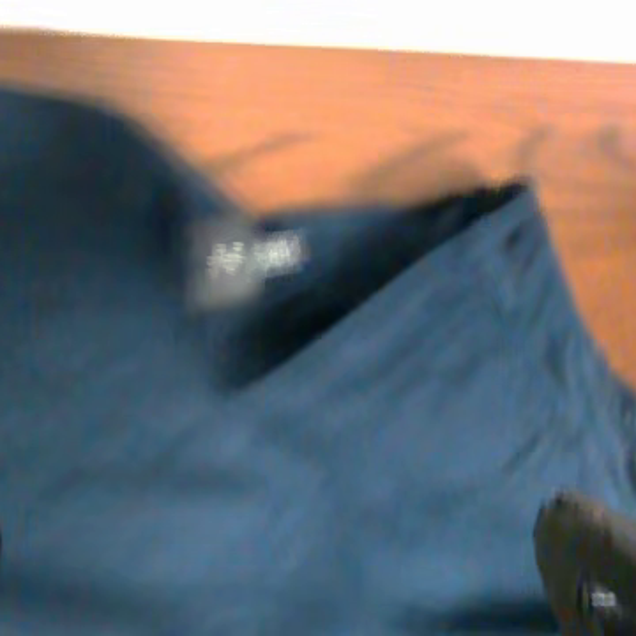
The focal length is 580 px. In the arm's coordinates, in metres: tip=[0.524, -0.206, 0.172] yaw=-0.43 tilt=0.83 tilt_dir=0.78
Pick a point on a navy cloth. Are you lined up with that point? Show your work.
Navy cloth: pixel (271, 467)
Going straight down, the gripper lands at: (121, 508)
Offset right in the image ≈ 0.069 m
Offset up in the image ≈ 0.021 m
Image right, in the arm's axes = (cos(yaw), sin(yaw)) = (cos(-0.43), sin(-0.43)) = (0.909, -0.417)
Image up, in the arm's axes = (-sin(yaw), cos(yaw)) = (0.417, 0.909)
Move = offset right × image right + offset up × image up = 0.069 × (0.909, -0.417) + 0.021 × (0.417, 0.909) = (0.071, -0.010) m
Target = tip + move = (0.524, -0.206) + (0.071, -0.010) = (0.595, -0.216) m
Distance to move = √(0.071² + (-0.010)²) = 0.072 m
Lined up (within 0.02 m)? 0.072 ≥ 0.02, so no
